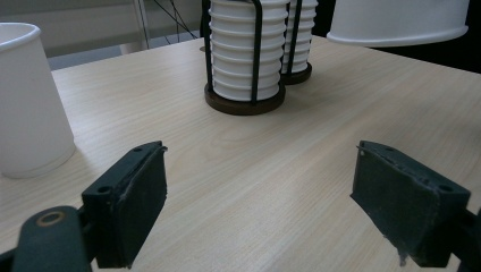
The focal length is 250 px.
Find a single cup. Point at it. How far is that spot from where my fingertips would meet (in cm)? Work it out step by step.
Where the fingertips would meet: at (261, 152), depth ≈ 11.4 cm
Single cup: at (31, 102), depth ≈ 18.2 cm
Forward = object depth - fingertip depth = 18.2 - 11.4 = 6.8 cm
Right of the fingertips ≈ -16.6 cm
Down from the fingertips ≈ -3.3 cm
Straight-line distance = √(forward² + right² + down²) = √(6.8² + (-16.6)² + (-3.3)²) = 18.2 cm
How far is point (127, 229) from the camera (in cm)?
7.0
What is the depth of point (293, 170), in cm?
22.0
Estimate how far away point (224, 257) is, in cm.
15.6
